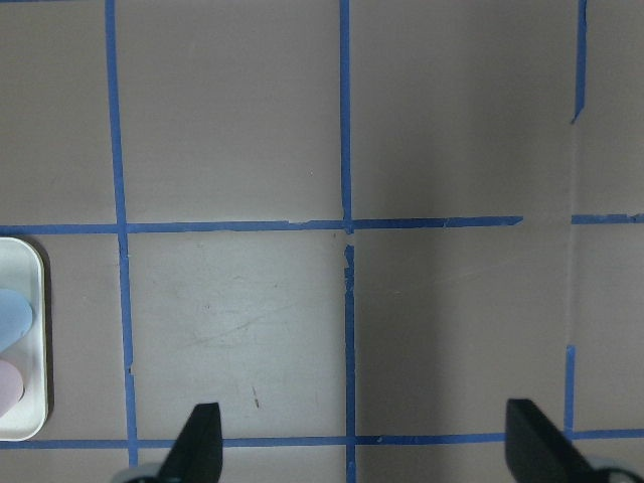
<question>The point at 277,420 is how far from the camera? (Unit: cm)</question>
<answer>Roughly 51.4 centimeters</answer>
<question>How far from the camera would you say the point at 131,64 is? (Unit: cm)</question>
<answer>Roughly 47.9 centimeters</answer>
<question>depth of the point at 73,446
(Unit: cm)</question>
<answer>Roughly 51.5 centimeters</answer>
<question>Is the point at 151,47 more distant from the camera than 80 centimeters? Reply YES or NO.</question>
<answer>NO</answer>
<question>Depth estimate for the point at 498,263, please. (Unit: cm)</question>
<answer>Roughly 50.0 centimeters</answer>
